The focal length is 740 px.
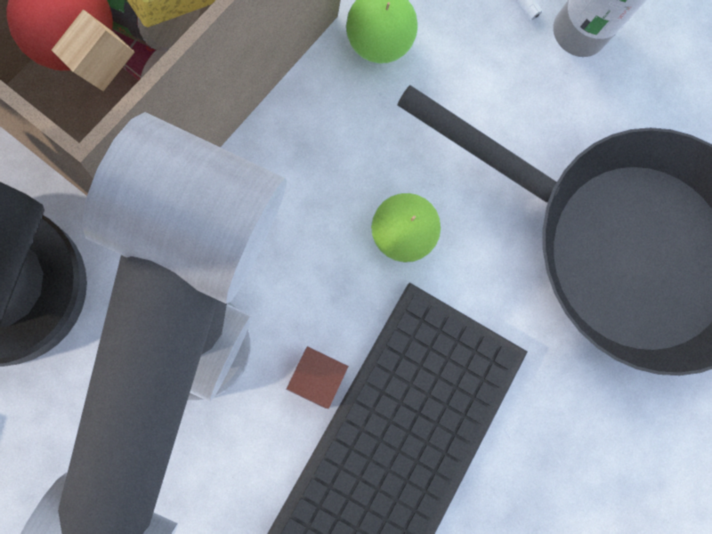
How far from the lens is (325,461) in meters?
0.659

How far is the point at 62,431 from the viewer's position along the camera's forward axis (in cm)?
65.5

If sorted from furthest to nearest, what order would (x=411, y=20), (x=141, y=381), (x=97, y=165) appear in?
(x=411, y=20)
(x=97, y=165)
(x=141, y=381)

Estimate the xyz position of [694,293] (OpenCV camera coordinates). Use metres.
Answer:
(0.338, 0.026, 0.742)

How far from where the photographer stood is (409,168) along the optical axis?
2.417ft

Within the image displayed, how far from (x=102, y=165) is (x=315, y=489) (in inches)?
15.53

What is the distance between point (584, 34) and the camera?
0.741 metres

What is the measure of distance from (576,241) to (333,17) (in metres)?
0.330

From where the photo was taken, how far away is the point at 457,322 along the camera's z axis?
2.283 feet

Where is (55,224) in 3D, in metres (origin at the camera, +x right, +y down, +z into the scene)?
(-0.265, -0.037, 0.656)

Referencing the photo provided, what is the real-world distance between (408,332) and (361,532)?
0.182 meters

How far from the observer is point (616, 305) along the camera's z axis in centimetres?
73.1

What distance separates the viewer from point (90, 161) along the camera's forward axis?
0.491 meters

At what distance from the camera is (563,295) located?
0.713m

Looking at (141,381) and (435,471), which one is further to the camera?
(435,471)

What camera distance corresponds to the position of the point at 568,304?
0.709m

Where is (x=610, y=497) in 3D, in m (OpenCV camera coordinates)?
(0.240, 0.217, 0.699)

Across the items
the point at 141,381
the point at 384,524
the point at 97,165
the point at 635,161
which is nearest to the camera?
the point at 141,381

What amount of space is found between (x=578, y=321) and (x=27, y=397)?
19.90 inches

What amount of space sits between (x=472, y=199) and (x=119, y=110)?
1.214ft

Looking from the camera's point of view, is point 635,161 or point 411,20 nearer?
point 411,20

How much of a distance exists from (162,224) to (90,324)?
356 millimetres

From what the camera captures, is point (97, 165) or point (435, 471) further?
point (435, 471)
